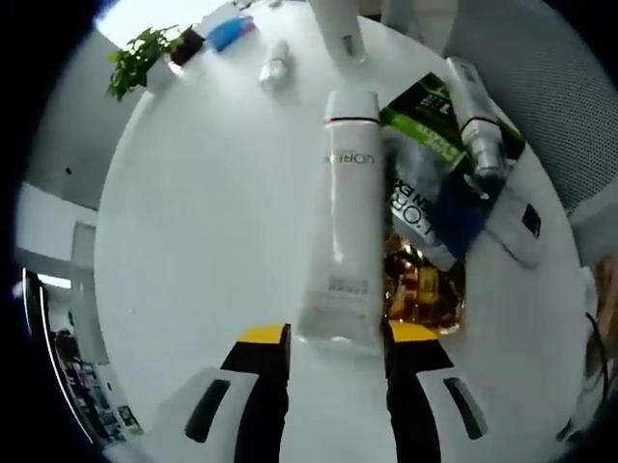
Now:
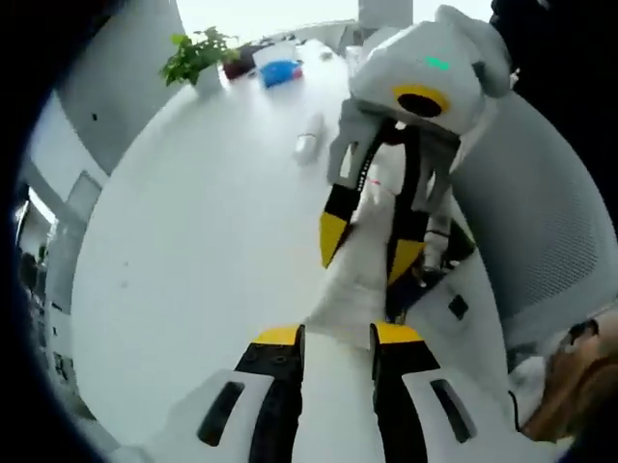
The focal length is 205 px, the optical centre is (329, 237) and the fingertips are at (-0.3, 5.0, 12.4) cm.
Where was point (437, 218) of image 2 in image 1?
[475, 99]
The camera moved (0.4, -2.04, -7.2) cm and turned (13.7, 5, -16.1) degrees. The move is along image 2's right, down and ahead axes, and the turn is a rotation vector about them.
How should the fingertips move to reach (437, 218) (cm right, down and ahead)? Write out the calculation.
In image 1: (475, 99)
Lens distortion: too large to triangulate
Depth ≈ 19.6 cm
Right of the camera ≈ 11.5 cm
Down from the camera ≈ -2.0 cm
From the fingertips = (right, down, depth) − fingertips = (11.5, -2.0, 19.6) − (-0.3, 5.0, 12.4) = (11.8, -7.0, 7.2) cm
Between the fingers? no
